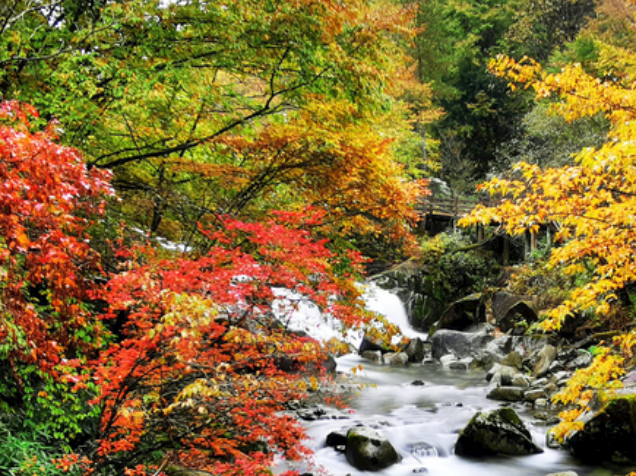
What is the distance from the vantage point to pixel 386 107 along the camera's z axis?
9988mm

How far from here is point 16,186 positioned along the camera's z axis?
5.12 m

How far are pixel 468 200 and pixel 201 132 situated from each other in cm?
1971

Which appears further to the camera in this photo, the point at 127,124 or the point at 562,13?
the point at 562,13

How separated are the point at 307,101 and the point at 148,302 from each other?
12.8 feet

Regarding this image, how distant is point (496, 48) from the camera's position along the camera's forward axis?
29927mm

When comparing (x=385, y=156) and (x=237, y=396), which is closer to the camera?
(x=237, y=396)

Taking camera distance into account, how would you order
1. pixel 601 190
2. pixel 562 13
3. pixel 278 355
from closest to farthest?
pixel 601 190, pixel 278 355, pixel 562 13

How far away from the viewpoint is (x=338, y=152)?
383 inches

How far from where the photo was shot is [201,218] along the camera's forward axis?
368 inches

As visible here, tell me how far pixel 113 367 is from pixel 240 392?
1195 mm

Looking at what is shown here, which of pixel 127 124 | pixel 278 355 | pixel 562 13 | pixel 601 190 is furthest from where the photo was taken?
pixel 562 13

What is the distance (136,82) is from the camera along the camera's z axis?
7.95 m

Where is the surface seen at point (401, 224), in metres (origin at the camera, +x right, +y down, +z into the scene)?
(1.44, -0.18, 11.17)

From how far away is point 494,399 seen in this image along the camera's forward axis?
15.6 m

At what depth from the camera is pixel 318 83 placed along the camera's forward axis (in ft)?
28.6

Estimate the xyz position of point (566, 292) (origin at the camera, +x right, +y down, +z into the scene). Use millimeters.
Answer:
(7215, 1570, 18402)

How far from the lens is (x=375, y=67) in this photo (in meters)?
9.19

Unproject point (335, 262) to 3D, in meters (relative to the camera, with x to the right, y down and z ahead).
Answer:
(0.32, 0.42, 10.47)

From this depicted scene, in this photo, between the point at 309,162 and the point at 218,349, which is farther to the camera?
the point at 309,162

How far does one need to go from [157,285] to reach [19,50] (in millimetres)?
2695

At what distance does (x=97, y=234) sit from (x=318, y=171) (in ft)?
10.2

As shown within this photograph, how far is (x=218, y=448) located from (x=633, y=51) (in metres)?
20.1
